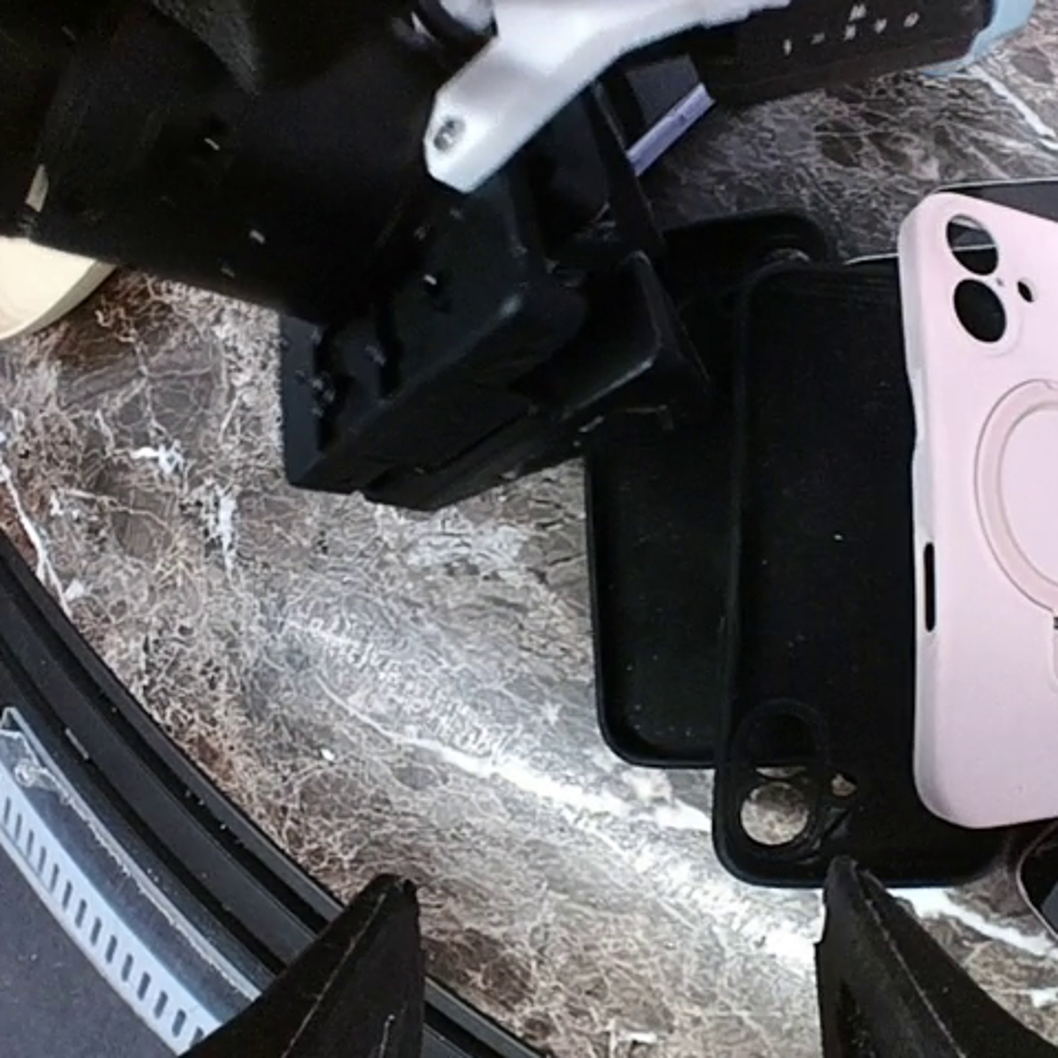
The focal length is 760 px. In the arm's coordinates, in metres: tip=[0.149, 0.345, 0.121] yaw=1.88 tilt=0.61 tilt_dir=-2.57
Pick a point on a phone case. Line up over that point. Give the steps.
Phone case: at (1043, 695)
Spot straight below the gripper: (696, 777)
Gap right in the image ~ 0.083 m
Gap up in the image ~ 0.022 m
Image right, in the arm's axes = (cos(yaw), sin(yaw)) = (cos(1.88), sin(1.88)) = (-0.304, 0.953)
Image up, in the arm's axes = (-sin(yaw), cos(yaw)) = (-0.953, -0.304)
Move = gap right * image right + gap up * image up = 0.083 * (-0.304, 0.953) + 0.022 * (-0.953, -0.304) = (-0.046, 0.072) m
Goal = tip + move = (0.149, 0.345) + (-0.046, 0.072) = (0.103, 0.417) m
Length of the move = sqrt((-0.046)**2 + 0.072**2) = 0.085 m
Lined up before moving (within 0.02 m)? 0.085 >= 0.02, so no
